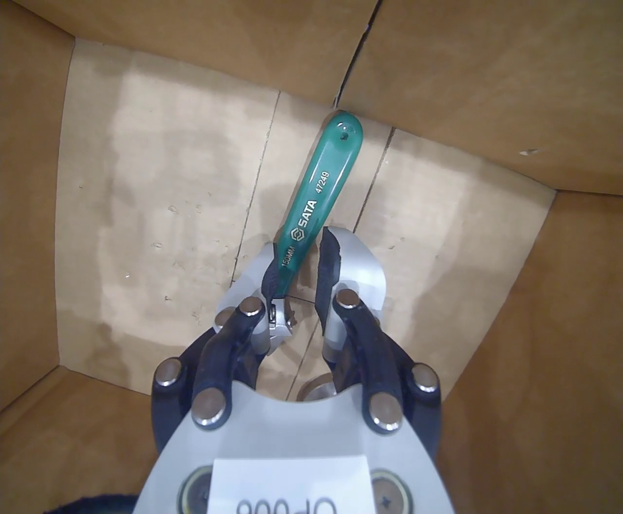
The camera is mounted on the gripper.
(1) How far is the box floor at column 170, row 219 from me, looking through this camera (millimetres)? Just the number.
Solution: 136
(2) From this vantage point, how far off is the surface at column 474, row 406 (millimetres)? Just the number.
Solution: 141
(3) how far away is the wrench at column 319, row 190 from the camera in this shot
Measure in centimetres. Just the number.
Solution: 12.0
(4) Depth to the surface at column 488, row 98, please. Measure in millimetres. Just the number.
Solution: 65
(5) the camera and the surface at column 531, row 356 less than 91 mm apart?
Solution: no
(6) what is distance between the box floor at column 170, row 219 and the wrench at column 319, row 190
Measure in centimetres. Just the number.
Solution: 8.7
